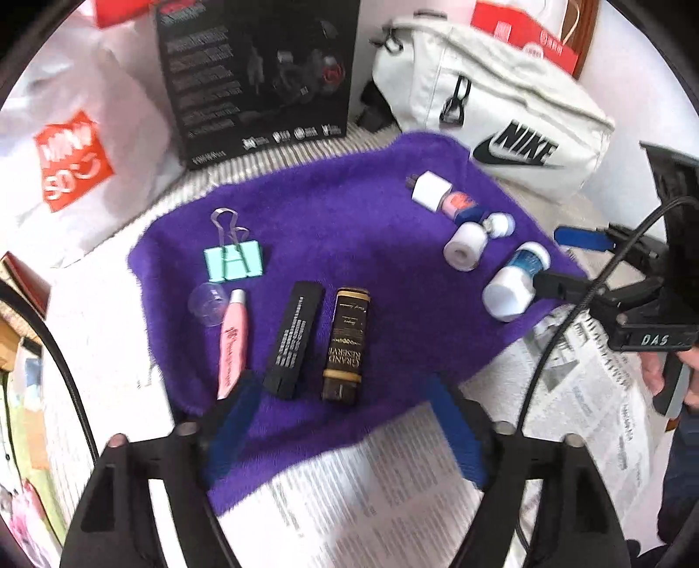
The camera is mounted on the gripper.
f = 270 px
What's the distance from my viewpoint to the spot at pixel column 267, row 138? 10.7 in
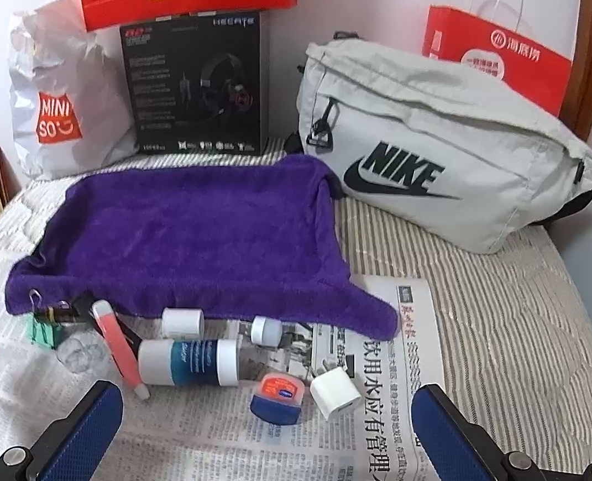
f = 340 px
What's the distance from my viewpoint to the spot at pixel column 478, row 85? 13.2 in
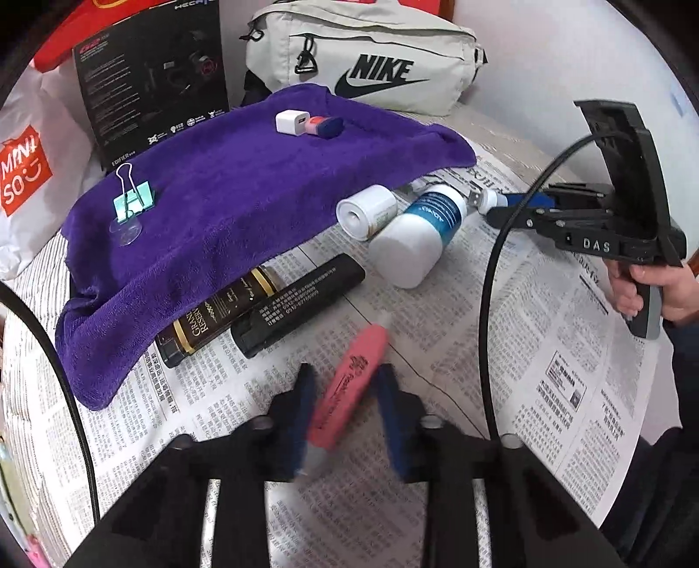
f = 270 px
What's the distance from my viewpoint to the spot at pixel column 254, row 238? 5.7 in
